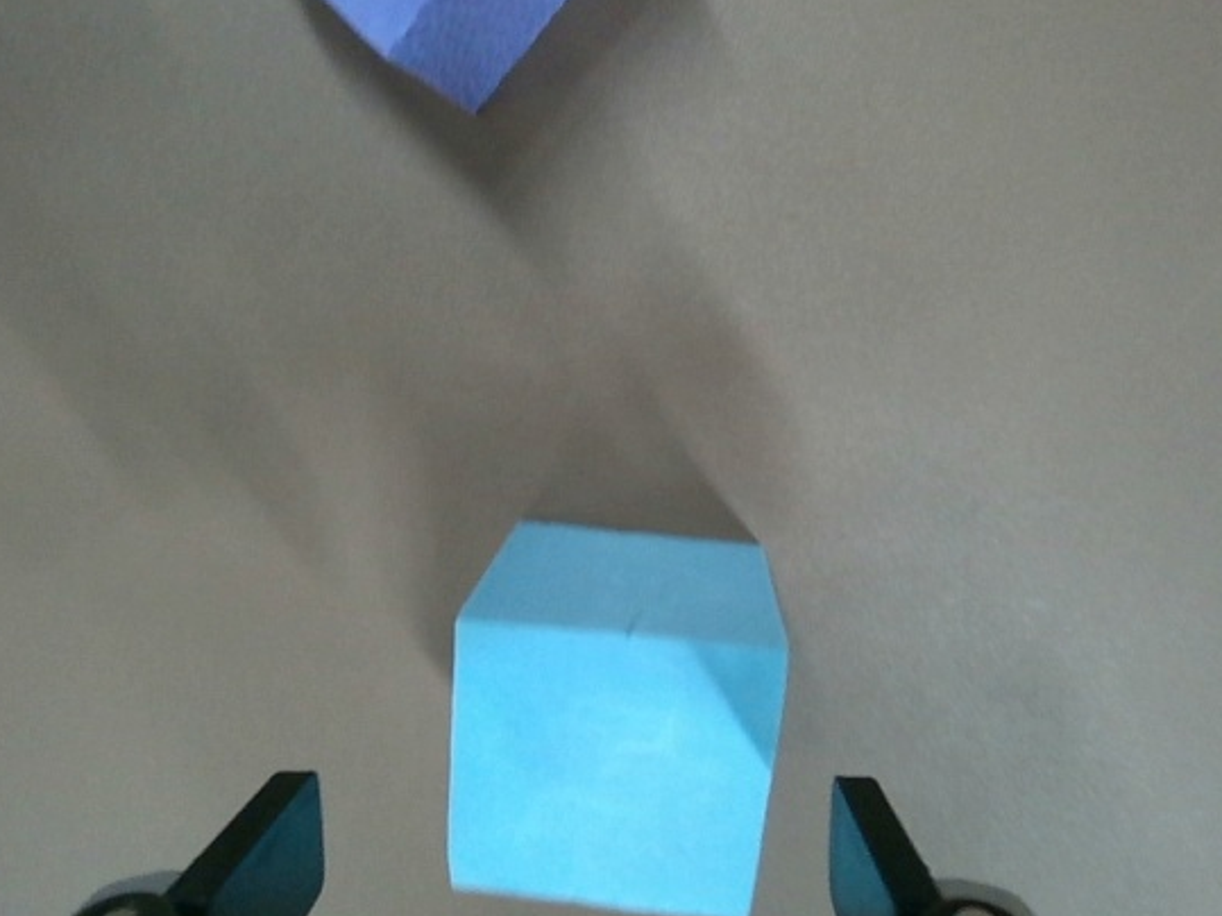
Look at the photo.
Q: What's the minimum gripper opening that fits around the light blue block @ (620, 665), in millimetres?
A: 58 millimetres.
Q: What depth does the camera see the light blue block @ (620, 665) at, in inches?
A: 6.2 inches.
